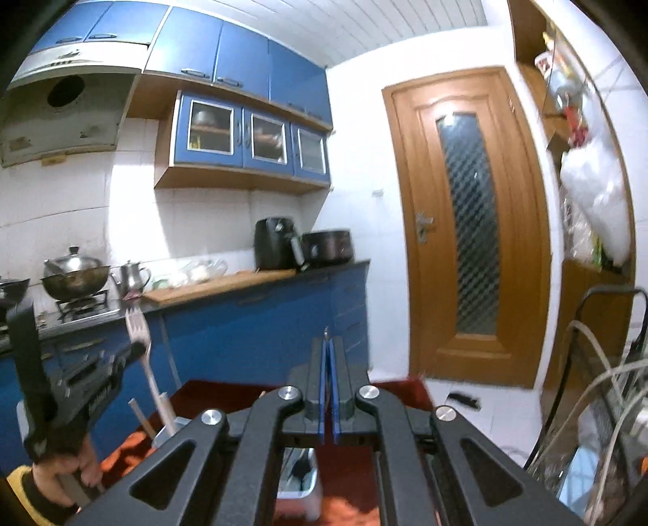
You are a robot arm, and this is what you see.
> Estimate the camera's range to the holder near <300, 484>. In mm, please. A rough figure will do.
207
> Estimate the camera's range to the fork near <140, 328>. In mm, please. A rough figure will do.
210
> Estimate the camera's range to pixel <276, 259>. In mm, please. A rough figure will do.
1249
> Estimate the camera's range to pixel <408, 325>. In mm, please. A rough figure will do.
1474
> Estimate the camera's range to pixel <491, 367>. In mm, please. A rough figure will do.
1158
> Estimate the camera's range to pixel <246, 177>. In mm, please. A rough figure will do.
1174
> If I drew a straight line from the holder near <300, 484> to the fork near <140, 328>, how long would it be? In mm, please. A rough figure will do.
244
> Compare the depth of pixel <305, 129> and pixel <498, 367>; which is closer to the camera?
pixel <498, 367>
